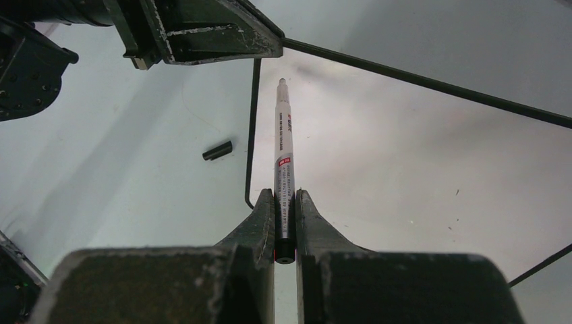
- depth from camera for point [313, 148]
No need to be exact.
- approximately 26 cm
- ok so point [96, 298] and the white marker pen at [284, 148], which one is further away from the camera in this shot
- the white marker pen at [284, 148]
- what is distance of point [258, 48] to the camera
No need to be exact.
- approximately 21 cm
